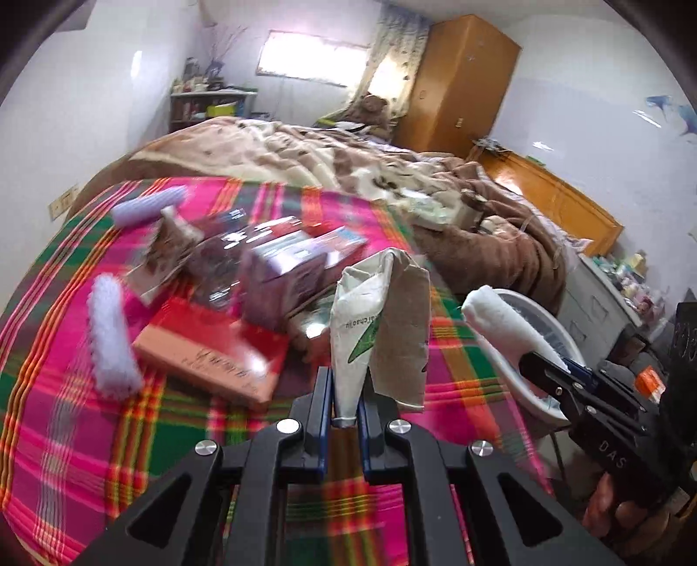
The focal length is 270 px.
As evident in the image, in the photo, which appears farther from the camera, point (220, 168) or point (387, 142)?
point (387, 142)

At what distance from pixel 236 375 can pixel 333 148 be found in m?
0.985

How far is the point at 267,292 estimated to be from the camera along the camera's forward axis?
178mm

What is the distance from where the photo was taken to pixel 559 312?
2.774ft

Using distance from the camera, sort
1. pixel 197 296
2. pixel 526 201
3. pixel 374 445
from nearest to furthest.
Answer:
pixel 374 445 → pixel 197 296 → pixel 526 201

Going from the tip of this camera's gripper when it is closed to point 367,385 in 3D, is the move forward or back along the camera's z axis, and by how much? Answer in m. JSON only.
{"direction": "back", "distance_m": 0.033}

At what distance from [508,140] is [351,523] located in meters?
2.377

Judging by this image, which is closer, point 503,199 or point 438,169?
point 503,199

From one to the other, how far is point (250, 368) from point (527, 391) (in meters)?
0.276

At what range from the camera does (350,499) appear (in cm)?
13.3

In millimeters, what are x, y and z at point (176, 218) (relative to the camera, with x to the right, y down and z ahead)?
(-140, -72, 182)

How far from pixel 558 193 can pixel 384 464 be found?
1757mm

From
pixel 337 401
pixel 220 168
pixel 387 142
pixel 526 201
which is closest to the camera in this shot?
pixel 337 401

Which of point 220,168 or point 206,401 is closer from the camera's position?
point 206,401

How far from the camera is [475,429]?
0.623 feet

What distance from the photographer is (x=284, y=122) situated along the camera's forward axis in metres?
2.108

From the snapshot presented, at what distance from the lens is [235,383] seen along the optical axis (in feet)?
0.512

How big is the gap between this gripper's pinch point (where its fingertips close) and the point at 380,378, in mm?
20

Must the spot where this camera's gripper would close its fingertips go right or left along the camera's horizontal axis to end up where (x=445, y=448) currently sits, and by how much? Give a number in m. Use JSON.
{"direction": "right", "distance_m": 0.030}

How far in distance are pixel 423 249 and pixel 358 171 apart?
358 mm

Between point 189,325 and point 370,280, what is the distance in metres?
0.142

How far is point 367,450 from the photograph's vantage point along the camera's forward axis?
71 mm

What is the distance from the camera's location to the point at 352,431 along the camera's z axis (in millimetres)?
168

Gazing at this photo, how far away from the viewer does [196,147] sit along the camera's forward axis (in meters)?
0.589

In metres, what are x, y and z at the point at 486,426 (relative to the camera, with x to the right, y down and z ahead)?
(0.123, 0.106, 0.193)

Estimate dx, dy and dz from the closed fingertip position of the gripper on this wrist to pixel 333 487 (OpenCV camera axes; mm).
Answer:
(-7, 77, 6)

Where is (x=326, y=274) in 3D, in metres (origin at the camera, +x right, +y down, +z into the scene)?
(-0.015, -0.025, 0.215)
